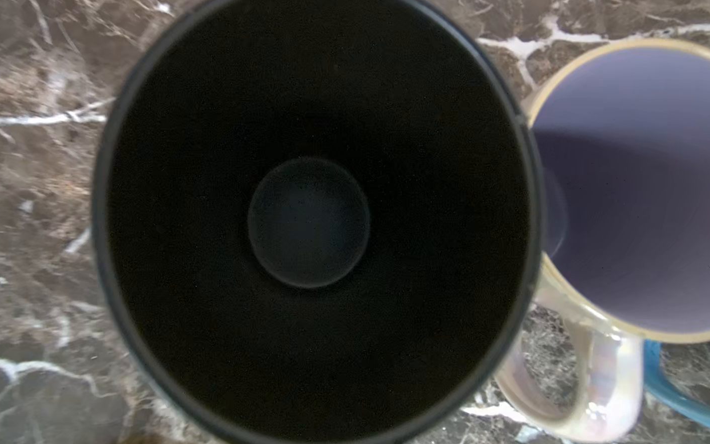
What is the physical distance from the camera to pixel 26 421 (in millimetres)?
212

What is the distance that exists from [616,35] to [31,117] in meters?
0.41

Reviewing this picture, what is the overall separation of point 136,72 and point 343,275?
111 millimetres

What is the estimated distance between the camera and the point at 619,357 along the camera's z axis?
0.12 m

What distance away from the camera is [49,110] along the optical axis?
225 millimetres

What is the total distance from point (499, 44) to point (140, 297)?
253 mm

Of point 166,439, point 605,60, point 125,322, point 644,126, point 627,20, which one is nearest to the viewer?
point 125,322

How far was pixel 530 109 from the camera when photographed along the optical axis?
0.359 ft

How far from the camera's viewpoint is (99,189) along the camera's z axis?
0.186 feet

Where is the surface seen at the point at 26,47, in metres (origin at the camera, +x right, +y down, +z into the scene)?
(-0.248, -0.123, 0.227)

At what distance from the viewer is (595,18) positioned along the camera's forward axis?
233 mm

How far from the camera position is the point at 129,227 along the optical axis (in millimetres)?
64

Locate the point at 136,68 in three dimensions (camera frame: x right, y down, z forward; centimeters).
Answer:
(-4.1, -2.7, 5.8)

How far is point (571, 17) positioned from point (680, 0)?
71 mm

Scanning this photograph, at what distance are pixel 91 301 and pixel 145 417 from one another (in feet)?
0.26

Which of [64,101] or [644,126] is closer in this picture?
[644,126]

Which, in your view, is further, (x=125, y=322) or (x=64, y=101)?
(x=64, y=101)

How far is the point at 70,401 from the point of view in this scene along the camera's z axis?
0.700ft

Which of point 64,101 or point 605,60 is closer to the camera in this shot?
point 605,60

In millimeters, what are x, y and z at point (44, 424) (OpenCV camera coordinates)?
(-204, 124, 212)

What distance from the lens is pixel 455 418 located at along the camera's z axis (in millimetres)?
217

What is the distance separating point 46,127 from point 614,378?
34.5cm

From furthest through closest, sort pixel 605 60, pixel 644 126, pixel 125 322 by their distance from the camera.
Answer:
pixel 644 126 → pixel 605 60 → pixel 125 322
